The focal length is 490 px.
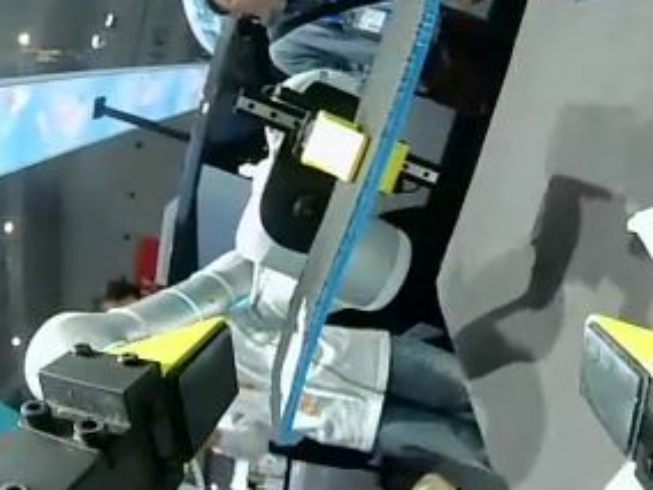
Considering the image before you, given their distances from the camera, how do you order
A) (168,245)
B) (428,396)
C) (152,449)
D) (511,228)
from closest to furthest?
(152,449) → (511,228) → (428,396) → (168,245)

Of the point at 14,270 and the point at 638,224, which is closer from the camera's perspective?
the point at 638,224

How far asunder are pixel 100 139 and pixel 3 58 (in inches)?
83.42

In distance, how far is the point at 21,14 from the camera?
169.83 inches

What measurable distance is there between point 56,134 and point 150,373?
22.080ft

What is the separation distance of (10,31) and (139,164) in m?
2.669

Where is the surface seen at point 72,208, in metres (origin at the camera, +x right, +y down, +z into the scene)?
(-3.724, -0.368, 6.433)

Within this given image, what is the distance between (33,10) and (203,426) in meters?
6.117

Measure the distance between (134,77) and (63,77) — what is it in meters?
1.126

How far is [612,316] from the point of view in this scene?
39.1cm

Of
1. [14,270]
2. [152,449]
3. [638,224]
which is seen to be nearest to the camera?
[152,449]

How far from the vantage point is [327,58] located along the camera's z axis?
1798 millimetres

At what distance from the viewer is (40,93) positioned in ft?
16.606

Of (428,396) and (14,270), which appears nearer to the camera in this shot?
(428,396)

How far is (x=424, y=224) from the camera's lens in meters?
2.697

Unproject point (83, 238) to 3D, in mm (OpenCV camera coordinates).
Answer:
(-3620, 43, 6646)

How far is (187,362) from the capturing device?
0.313 feet

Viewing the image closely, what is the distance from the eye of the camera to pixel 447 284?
0.971m

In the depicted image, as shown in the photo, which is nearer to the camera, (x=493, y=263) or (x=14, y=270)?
(x=493, y=263)

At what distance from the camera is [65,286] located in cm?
663.4

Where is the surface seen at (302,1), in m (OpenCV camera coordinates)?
(-0.122, -0.967, 1.786)

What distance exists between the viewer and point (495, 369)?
632 millimetres

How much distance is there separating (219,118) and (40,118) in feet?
12.789
